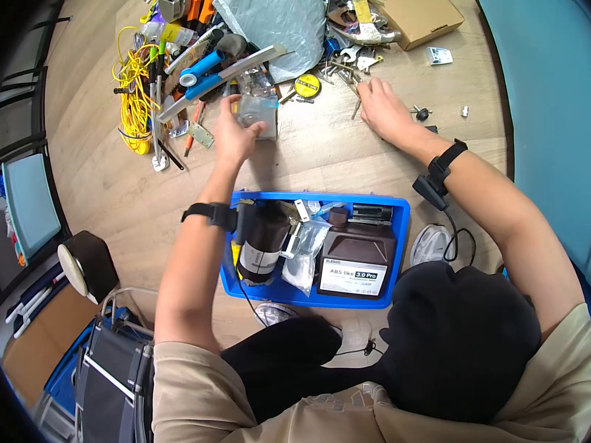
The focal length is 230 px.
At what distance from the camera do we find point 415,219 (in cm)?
49.3

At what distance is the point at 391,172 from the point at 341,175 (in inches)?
4.46

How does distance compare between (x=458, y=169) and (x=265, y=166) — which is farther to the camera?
(x=265, y=166)

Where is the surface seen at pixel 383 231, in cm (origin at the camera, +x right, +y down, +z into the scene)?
(19.2, 2.1, 46.9)

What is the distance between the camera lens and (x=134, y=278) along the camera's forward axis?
831 mm

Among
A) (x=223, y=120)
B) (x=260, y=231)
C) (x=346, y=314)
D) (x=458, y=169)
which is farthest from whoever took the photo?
(x=346, y=314)

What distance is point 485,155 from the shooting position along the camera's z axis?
392mm

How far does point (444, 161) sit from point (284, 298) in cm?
48.3

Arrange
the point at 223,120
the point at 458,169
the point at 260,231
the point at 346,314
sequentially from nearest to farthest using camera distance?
the point at 458,169
the point at 223,120
the point at 260,231
the point at 346,314

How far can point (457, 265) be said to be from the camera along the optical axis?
51.6 centimetres

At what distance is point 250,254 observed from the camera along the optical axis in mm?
502

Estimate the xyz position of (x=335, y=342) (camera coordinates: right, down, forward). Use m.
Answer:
(0.116, 0.368, 0.612)

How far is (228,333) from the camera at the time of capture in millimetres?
804

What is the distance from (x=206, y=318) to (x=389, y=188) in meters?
0.44

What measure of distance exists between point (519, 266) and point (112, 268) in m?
1.36

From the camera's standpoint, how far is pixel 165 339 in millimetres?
228

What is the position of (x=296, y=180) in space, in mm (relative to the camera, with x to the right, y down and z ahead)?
(1, -93, 513)

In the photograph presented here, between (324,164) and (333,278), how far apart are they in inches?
9.90

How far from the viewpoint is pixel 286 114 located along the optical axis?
456 mm

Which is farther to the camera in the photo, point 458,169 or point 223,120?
point 223,120

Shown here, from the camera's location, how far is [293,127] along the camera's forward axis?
18.33 inches

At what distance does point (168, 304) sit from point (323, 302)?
387 mm
